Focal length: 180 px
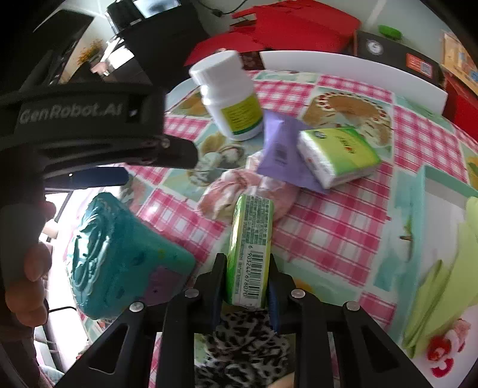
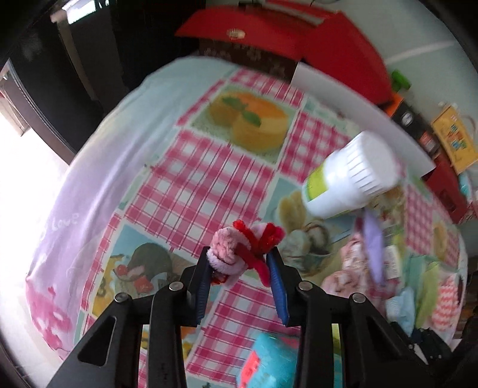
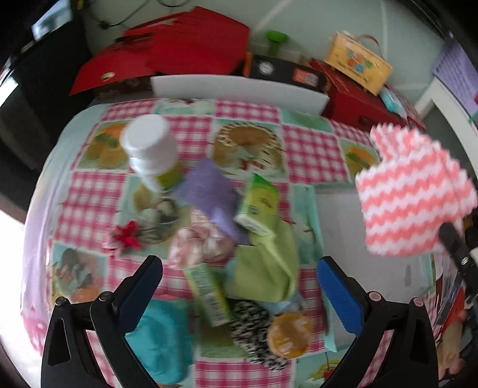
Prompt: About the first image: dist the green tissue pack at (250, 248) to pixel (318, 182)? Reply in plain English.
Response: 7.8 cm or so.

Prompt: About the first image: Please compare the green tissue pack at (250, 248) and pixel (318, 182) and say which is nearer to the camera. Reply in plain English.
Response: The green tissue pack at (250, 248), by the look of it.

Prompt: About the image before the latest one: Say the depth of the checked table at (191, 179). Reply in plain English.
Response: 18.6 cm from the camera.

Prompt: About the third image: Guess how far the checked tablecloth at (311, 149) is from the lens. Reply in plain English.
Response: I'd estimate 29.5 cm.

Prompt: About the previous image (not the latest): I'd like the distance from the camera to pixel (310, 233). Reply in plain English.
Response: Pixel (310, 233) sits about 18.9 cm away.

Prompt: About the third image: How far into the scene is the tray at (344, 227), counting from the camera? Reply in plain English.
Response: 24.0 cm or so.

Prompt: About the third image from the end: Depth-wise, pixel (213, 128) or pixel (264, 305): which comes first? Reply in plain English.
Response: Pixel (264, 305), it seems.

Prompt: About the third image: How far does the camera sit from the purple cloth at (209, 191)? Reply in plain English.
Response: Somewhere near 18.5 cm.

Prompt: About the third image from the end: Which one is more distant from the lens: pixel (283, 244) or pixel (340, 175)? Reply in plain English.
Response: Pixel (283, 244) is the more distant one.

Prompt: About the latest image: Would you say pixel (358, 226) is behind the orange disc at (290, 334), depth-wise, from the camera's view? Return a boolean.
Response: True

